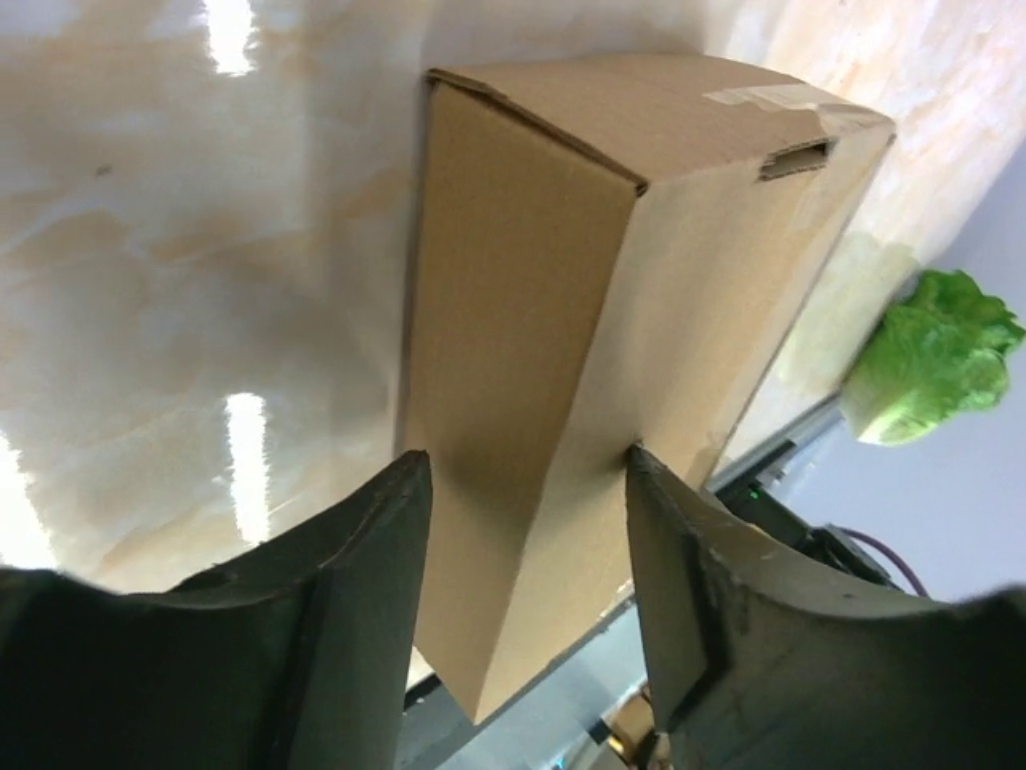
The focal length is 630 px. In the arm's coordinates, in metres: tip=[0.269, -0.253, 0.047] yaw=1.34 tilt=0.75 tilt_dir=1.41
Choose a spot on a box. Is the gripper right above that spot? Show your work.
Box: pixel (632, 217)
Spot straight below the gripper: (525, 466)
Gap right in the image ~ 0.003 m
Gap up in the image ~ 0.075 m
Image right, in the arm's axes = (cos(yaw), sin(yaw)) = (cos(1.34), sin(1.34)) = (0.229, 0.973)
Image up, in the arm's axes = (-sin(yaw), cos(yaw)) = (-0.973, 0.229)
Move = gap right * image right + gap up * image up = 0.003 * (0.229, 0.973) + 0.075 * (-0.973, 0.229) = (-0.072, 0.020) m
Goal = tip + move = (0.269, -0.253) + (-0.072, 0.020) = (0.197, -0.233) m
Length of the move = sqrt((-0.072)**2 + 0.020**2) = 0.075 m
Lined up (within 0.02 m)? 0.075 >= 0.02, so no
